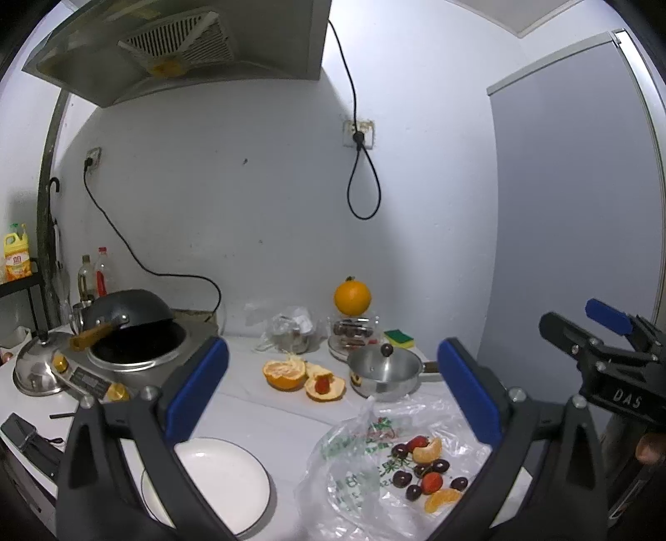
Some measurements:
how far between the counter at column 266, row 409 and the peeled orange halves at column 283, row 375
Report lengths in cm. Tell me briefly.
Straight line: 8.4 cm.
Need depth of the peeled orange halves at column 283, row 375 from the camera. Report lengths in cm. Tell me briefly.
I'd say 49.3 cm.
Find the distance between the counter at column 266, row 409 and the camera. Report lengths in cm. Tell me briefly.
I'd estimate 43.5 cm.
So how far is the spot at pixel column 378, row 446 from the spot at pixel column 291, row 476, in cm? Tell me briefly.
Around 15.3 cm, point to point.
